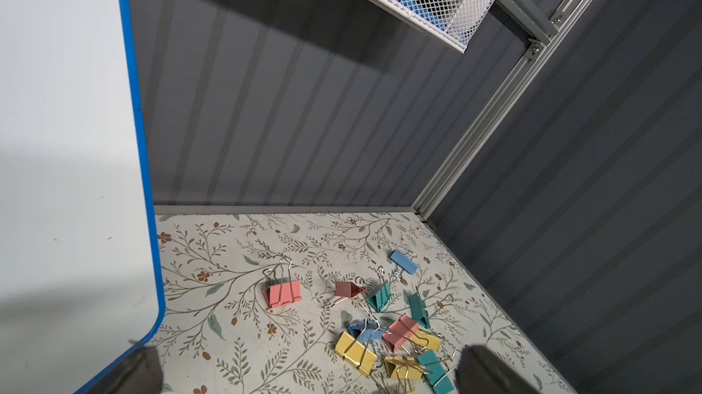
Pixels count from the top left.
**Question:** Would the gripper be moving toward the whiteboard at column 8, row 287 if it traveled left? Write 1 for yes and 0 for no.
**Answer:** 1

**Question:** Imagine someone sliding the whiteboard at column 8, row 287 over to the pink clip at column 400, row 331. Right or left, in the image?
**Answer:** right

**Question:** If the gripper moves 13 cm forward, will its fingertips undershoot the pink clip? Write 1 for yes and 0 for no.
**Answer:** 1

